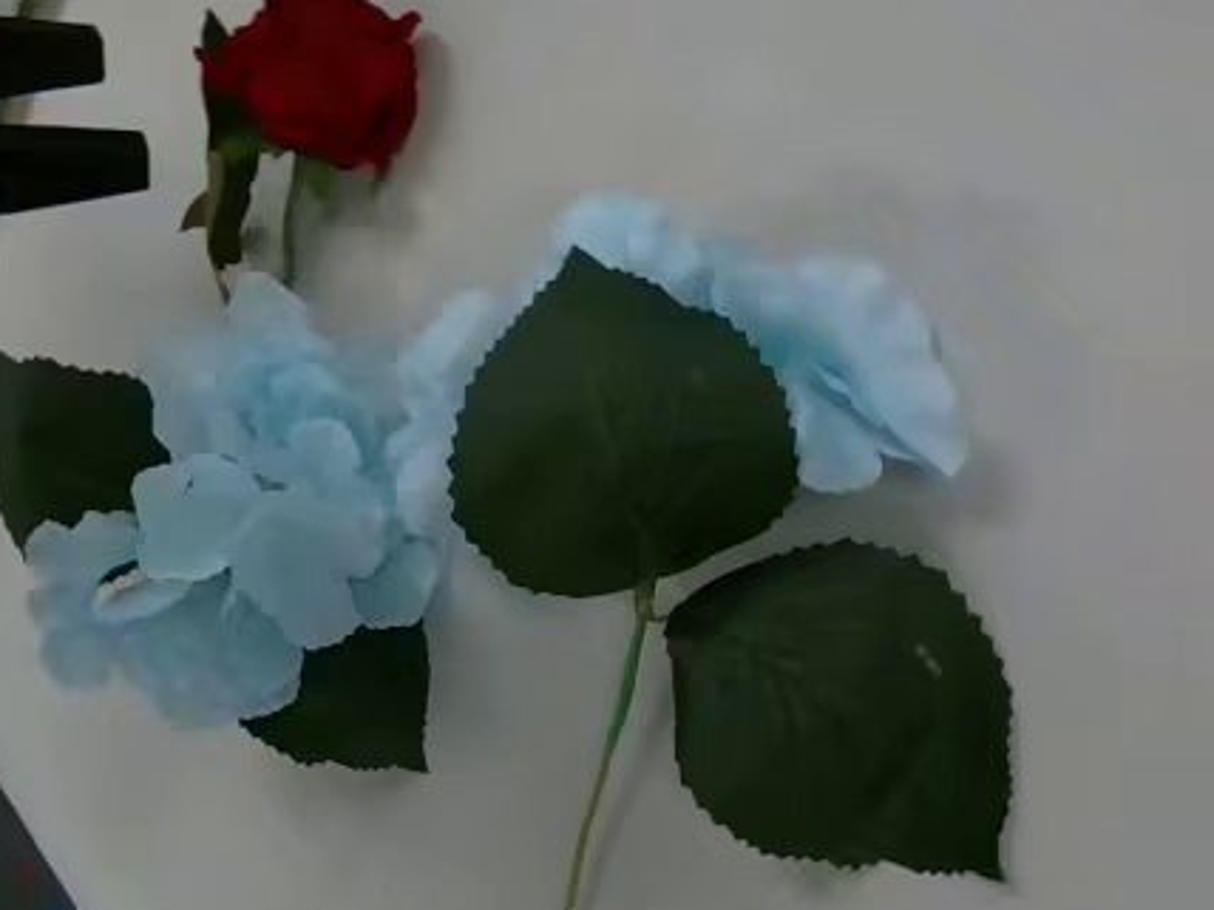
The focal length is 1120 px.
Query: Scanning the image from left to right, is the red rose bloom passed before the serrated green leaf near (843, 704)?
A: no
B: yes
Result: B
Query: If the screen darkens row by row starting at the bottom, which of the serrated green leaf or the red rose bloom goes dark first?
A: the red rose bloom
B: the serrated green leaf
Result: B
Query: Would moving the serrated green leaf a bit to the right, as the camera sees it, bring it sideways closer to the red rose bloom?
A: yes
B: no
Result: B
Query: If this photo were flipped upside down, would the serrated green leaf appear below the red rose bloom?
A: no
B: yes
Result: A
